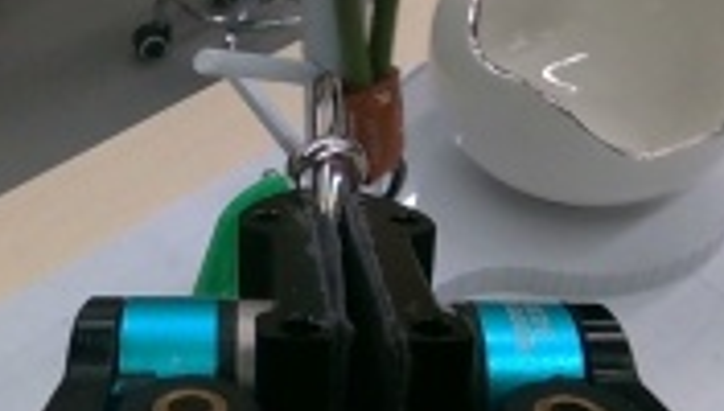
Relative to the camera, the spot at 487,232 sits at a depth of 39.9 cm.
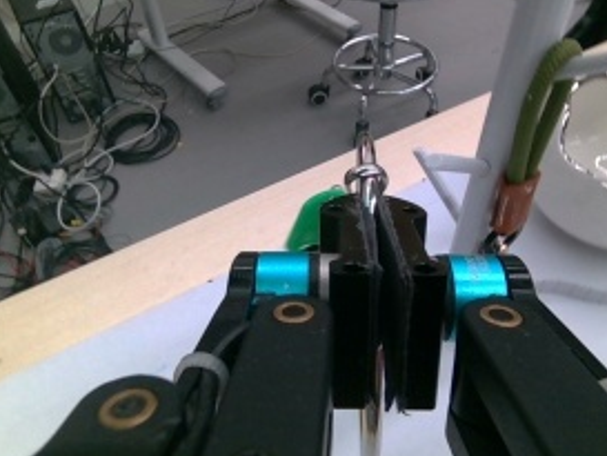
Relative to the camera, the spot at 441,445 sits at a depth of 28.2 cm.
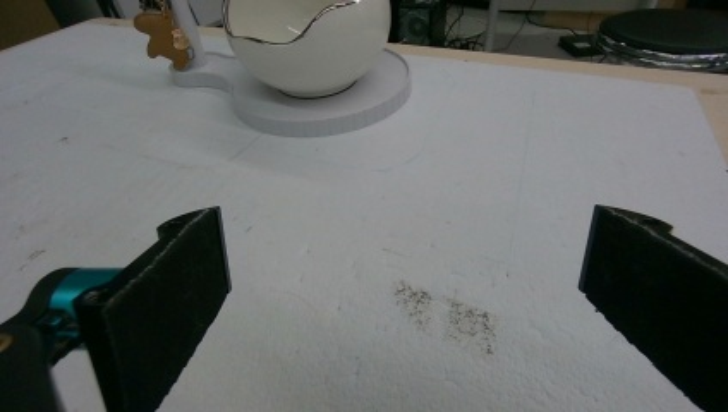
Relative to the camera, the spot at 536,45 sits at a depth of 202.1 cm.
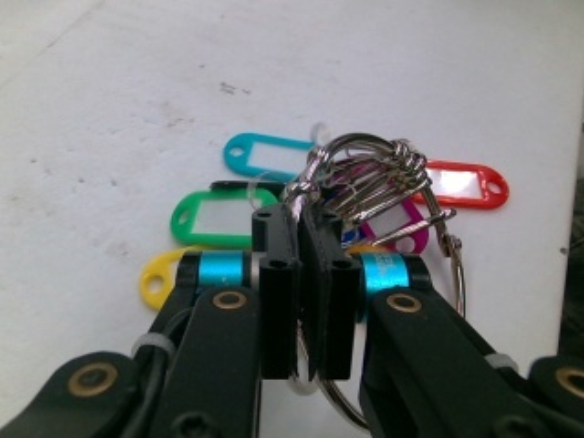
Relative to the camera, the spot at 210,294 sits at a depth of 7.5 cm.
